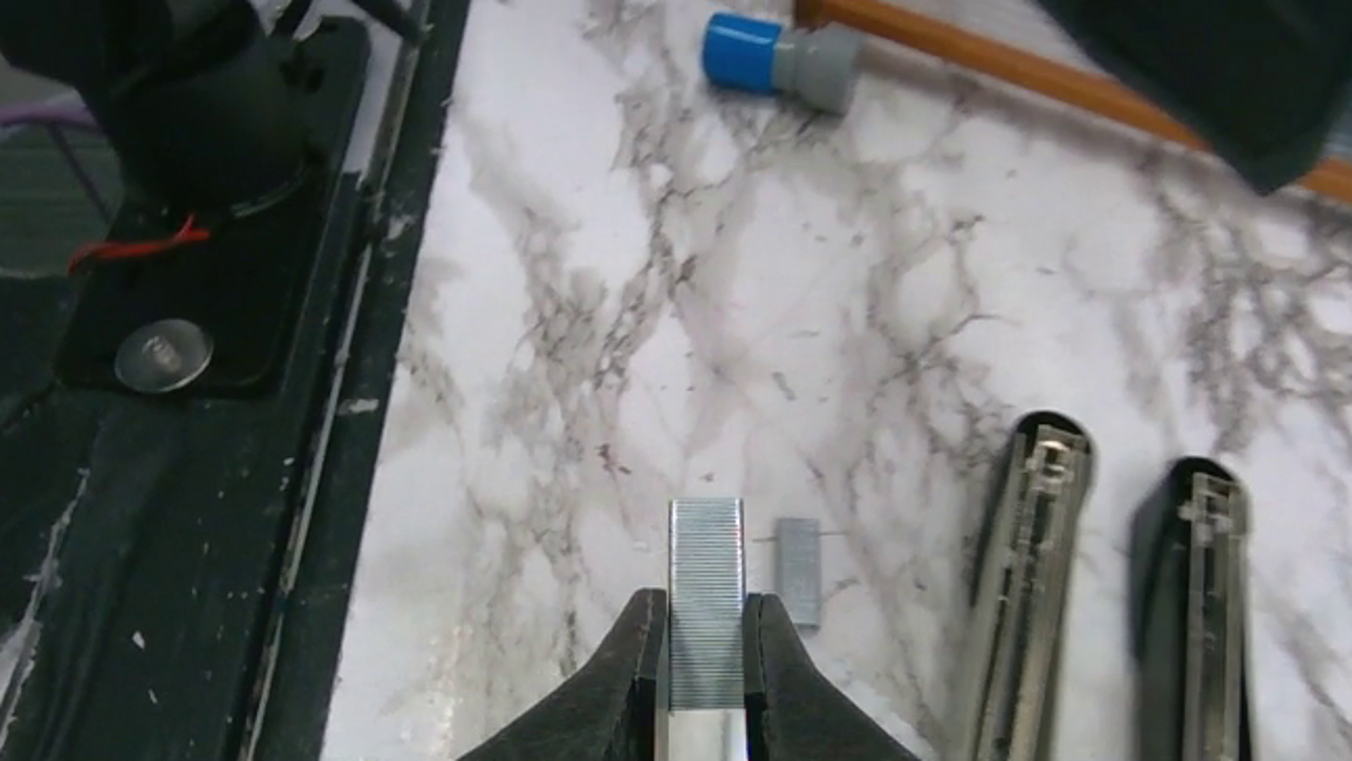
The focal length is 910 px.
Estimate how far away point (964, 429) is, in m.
0.316
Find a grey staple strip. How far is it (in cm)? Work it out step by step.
Position in the image: (703, 517)
Edges: (706, 500), (706, 707)
Span in pixels = 707 - 500 = 207 px
Real span: about 3.6 cm
Distance = focal length * real span / span in pixels = 910 * 3.6 / 207 = 15.8 cm
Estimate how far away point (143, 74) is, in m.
0.273
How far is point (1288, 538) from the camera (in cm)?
30.3
